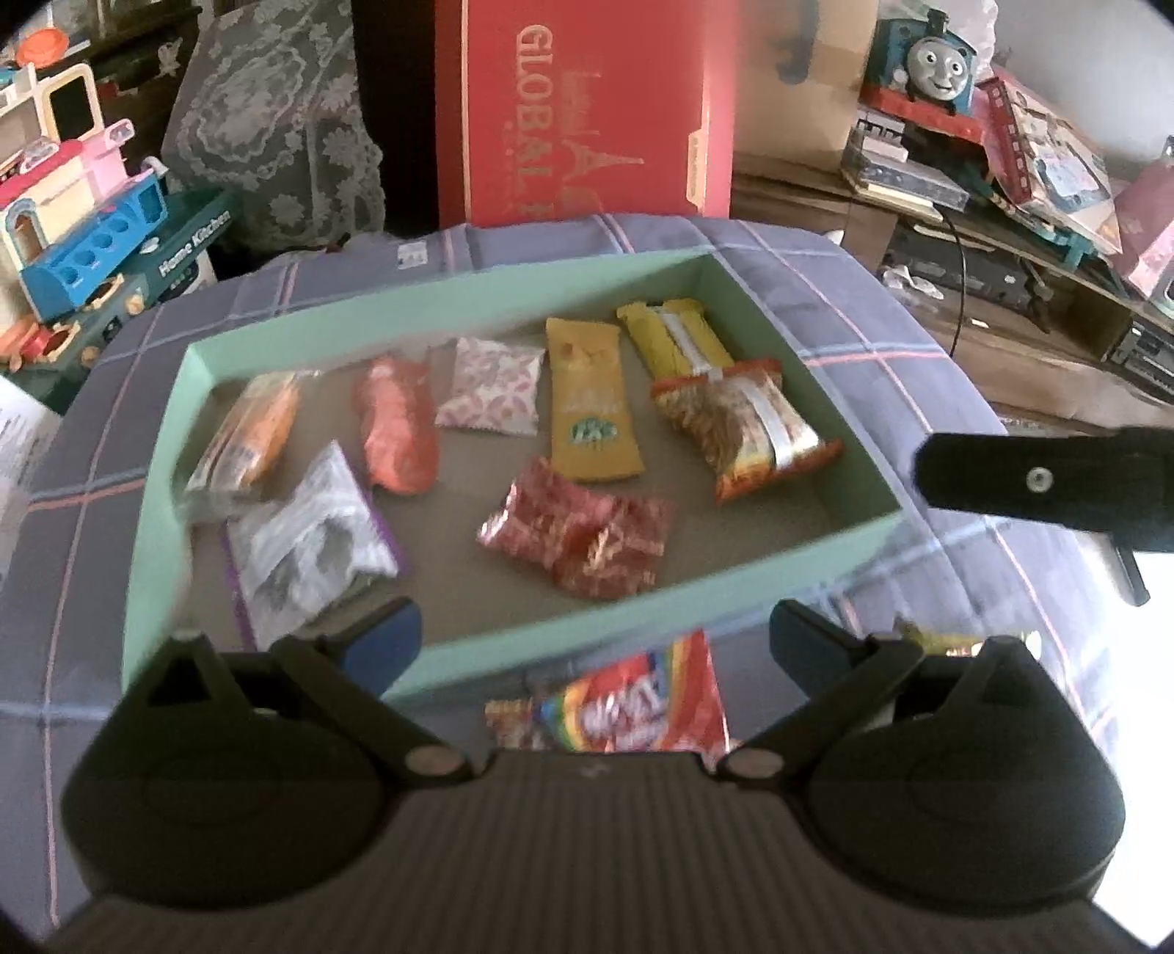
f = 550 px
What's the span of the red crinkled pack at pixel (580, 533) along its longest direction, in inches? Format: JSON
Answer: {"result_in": 3.3}
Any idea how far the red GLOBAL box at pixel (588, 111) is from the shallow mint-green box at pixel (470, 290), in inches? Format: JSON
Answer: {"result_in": 13.1}
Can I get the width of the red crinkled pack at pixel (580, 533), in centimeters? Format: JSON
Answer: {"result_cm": 5.0}
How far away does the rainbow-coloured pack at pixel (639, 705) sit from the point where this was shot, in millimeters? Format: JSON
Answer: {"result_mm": 216}
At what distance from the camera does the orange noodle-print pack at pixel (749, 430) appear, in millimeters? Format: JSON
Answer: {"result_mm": 265}
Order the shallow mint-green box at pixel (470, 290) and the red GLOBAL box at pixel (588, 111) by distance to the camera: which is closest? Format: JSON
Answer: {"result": "shallow mint-green box"}
